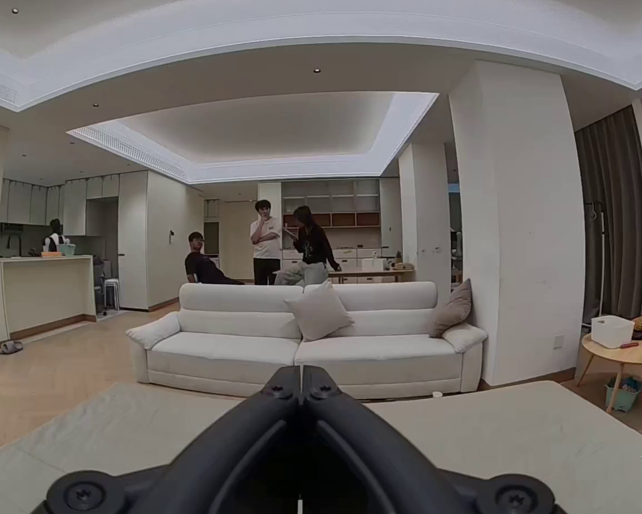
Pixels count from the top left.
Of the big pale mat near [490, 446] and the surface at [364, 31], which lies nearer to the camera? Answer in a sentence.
The nearer one is the big pale mat near [490, 446].
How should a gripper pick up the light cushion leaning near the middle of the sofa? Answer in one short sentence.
Pinch it by a corner or edge and lift it gently, since it is soft.
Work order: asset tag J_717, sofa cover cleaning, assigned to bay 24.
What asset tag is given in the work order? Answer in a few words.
J_717
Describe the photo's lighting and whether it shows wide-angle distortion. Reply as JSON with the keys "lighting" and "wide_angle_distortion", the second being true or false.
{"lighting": "dim indoor light with bright strips around the ceiling recesses", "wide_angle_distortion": true}
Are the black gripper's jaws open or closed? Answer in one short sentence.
The gripper is closed, with its tips together.
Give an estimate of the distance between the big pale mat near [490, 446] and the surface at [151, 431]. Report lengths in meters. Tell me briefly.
Just about 1.10 metres.
